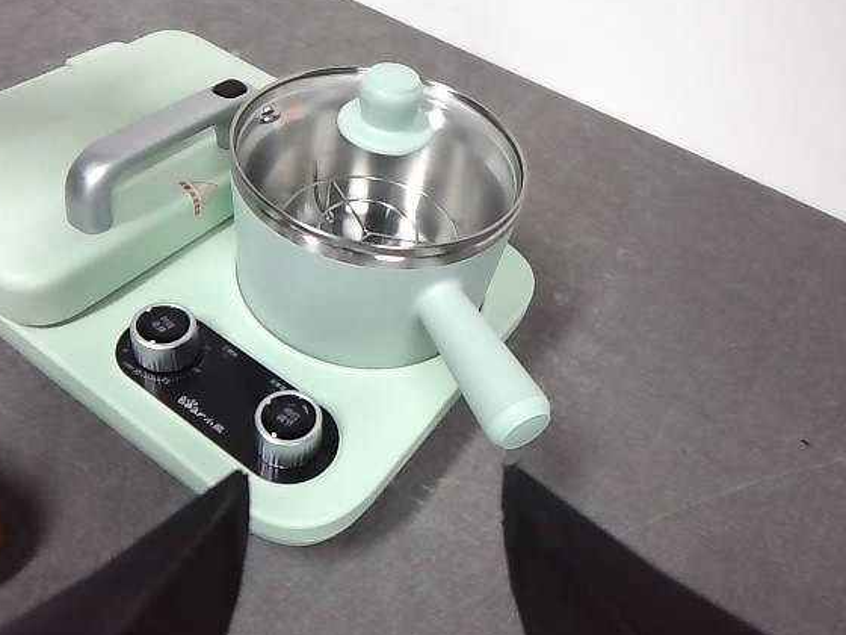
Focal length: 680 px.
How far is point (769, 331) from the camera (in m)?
0.52
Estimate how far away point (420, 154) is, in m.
0.36
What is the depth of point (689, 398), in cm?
46.4
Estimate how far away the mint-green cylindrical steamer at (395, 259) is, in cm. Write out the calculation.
Real size ~ 14.7 cm
Edges: (237, 276), (503, 249)
Size in pixels = sqrt((503 - 237)**2 + (276 - 249)**2) = 267 px
Distance = focal length * real size / size in pixels = 680 * 14.7 / 267 = 37.4 cm
